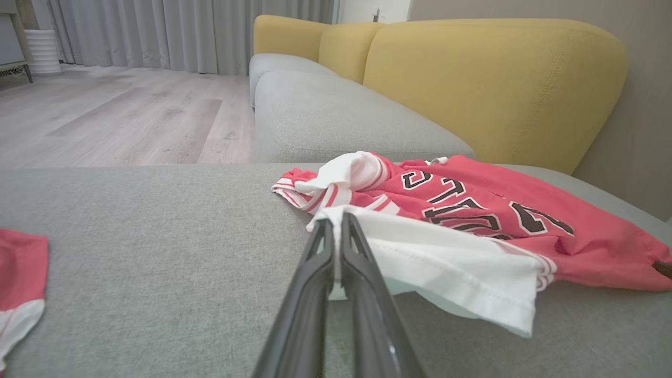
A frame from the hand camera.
### For this image, determine the depth of the surface at (x=580, y=82). Answer in a sentence.
It's roughly 22.2 inches from the lens.

### For this image, determine the depth of the surface at (x=222, y=209). Answer in a sentence.
It's roughly 9.3 inches from the lens.

### For this image, determine the depth of the surface at (x=97, y=38). Answer in a sentence.
It's roughly 100.0 inches from the lens.

